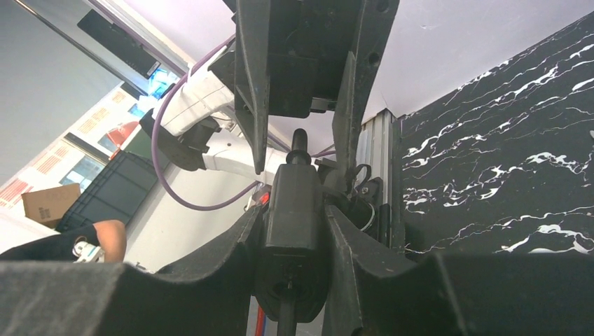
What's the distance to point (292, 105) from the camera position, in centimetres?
24.4 cm.
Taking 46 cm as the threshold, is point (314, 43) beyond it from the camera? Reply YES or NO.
NO.
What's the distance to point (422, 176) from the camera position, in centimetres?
53.7 cm.
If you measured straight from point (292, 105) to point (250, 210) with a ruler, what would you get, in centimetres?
13.3 cm.
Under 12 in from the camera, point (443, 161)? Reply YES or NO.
NO.
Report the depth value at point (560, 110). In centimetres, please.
41.5 cm.
